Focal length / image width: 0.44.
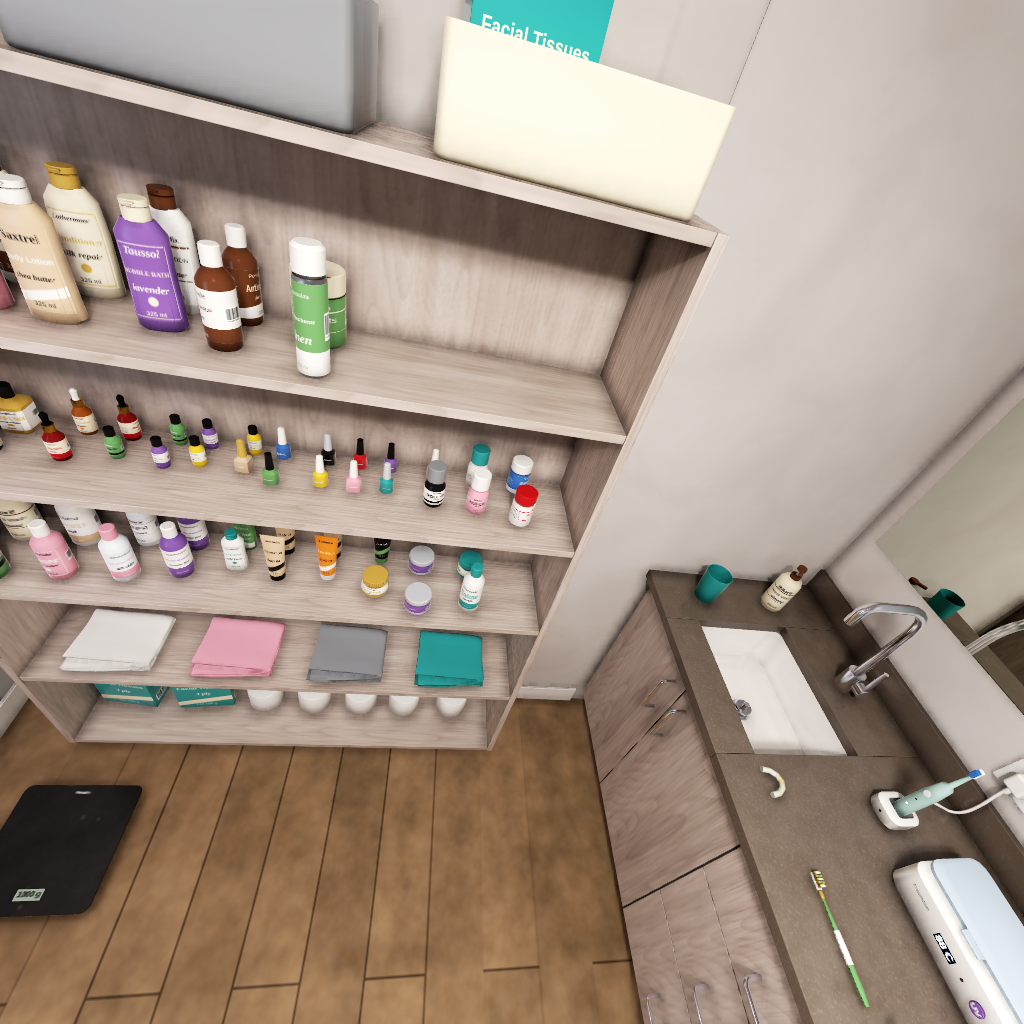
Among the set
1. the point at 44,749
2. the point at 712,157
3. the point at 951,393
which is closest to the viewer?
the point at 712,157

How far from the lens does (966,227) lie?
866mm

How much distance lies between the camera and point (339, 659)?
139.9 cm

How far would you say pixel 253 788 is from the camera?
1521 millimetres

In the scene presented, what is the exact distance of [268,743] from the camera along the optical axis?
5.099 ft

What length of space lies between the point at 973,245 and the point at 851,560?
0.852 m

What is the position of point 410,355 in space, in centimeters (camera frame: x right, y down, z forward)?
(-18.6, -28.7, 88.2)

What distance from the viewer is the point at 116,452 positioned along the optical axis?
3.055 feet

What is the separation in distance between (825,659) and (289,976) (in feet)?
5.425

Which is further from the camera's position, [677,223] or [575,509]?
[575,509]

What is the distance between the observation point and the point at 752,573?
150.8 centimetres

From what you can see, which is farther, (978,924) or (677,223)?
(978,924)

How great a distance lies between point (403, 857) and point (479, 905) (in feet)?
0.869

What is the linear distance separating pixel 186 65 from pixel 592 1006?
208.0cm

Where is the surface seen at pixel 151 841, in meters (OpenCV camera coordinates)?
(-1.031, 0.943, 1.375)

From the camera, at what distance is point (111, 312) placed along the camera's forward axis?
765 mm

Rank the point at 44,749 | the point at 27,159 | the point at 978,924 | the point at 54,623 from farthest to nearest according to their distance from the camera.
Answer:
1. the point at 44,749
2. the point at 54,623
3. the point at 978,924
4. the point at 27,159

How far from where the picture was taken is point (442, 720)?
173.1 centimetres

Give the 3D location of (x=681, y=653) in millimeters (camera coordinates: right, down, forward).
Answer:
(441, 368, 1249)

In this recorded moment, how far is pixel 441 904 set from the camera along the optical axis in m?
1.413

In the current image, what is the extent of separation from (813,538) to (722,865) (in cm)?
89.4

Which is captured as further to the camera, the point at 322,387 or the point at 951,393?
the point at 951,393

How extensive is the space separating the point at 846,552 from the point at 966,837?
2.337 ft
